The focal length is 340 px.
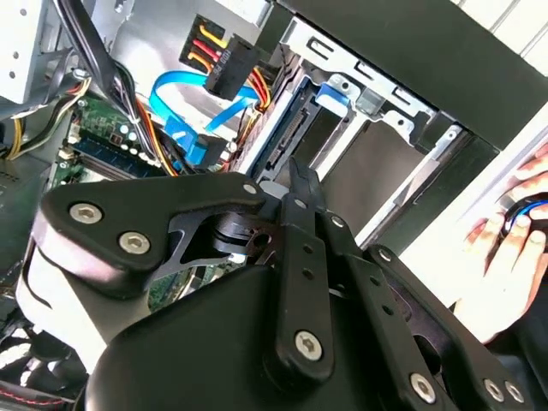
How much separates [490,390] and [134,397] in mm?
81

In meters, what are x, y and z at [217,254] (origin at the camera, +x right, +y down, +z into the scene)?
(-0.019, 0.018, 0.118)

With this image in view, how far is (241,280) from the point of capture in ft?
0.275

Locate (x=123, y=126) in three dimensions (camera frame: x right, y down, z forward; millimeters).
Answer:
(-140, -72, 317)

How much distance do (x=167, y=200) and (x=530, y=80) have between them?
165mm

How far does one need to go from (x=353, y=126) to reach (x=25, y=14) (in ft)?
0.529

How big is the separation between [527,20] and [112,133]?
38.9 centimetres

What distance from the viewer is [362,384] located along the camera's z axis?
71 millimetres

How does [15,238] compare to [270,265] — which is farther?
[15,238]

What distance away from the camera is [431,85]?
151 millimetres

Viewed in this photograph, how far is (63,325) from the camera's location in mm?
73

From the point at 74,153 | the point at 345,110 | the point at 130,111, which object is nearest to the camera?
the point at 345,110

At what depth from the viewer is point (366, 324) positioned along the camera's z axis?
83 mm

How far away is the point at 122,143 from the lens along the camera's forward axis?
1.068 ft

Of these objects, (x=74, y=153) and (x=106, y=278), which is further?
(x=74, y=153)

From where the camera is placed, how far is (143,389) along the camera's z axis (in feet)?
0.172

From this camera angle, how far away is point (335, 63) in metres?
0.152

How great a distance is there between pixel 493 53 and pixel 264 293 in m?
0.145

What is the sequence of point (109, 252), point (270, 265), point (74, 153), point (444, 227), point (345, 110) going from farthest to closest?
point (444, 227)
point (74, 153)
point (345, 110)
point (270, 265)
point (109, 252)

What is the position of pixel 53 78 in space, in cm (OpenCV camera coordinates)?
(-15.6, -8.8, 23.8)

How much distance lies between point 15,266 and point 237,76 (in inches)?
15.83

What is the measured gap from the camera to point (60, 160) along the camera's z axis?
0.342m

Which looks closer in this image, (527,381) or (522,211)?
(522,211)
